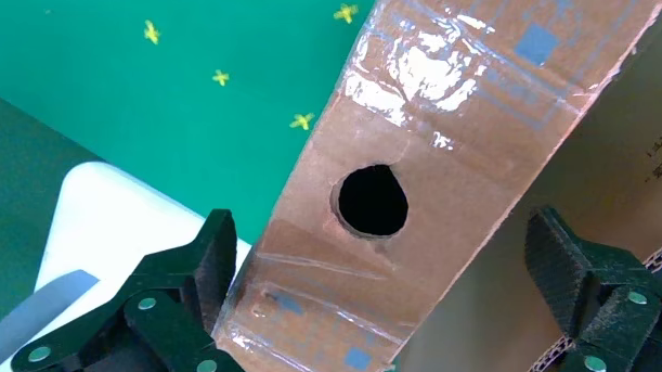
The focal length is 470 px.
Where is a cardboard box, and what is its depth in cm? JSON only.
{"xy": [513, 14], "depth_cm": 9.2}
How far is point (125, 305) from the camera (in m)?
0.102
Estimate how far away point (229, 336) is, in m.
0.135
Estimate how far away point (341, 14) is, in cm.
32.0
